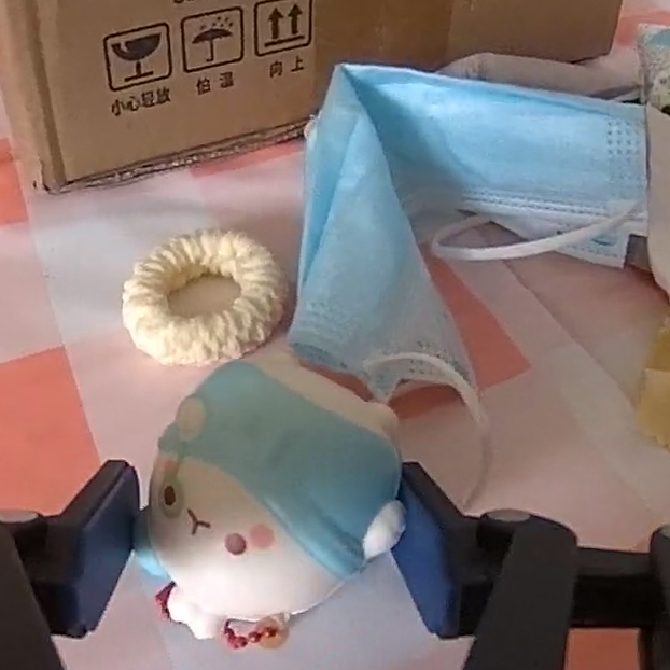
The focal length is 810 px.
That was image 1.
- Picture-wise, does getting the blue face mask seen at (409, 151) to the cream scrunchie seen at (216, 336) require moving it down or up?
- down
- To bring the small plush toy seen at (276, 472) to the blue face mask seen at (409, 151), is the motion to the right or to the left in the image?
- right
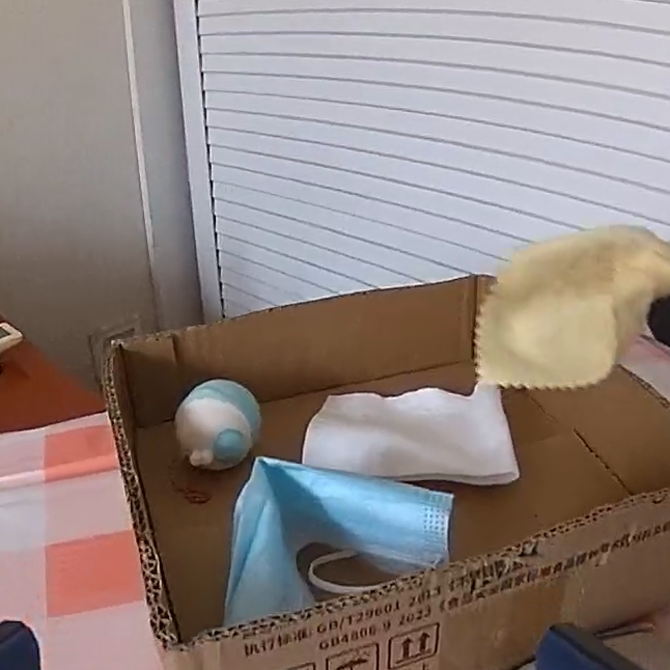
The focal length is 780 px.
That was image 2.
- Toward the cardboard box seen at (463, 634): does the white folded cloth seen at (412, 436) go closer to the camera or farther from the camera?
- closer
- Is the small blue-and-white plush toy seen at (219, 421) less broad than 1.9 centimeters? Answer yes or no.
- no
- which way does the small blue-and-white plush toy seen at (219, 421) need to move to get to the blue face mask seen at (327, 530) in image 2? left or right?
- right
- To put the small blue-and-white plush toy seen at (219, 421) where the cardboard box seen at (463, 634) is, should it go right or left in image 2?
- right
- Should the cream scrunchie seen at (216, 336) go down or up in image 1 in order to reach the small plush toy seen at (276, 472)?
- down
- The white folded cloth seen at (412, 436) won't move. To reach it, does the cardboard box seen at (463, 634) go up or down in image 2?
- up
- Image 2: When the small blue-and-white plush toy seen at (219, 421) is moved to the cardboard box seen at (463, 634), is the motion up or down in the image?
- down
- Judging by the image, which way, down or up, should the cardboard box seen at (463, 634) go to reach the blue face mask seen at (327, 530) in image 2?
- up
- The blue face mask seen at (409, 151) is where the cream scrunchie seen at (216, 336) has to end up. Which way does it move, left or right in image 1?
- right
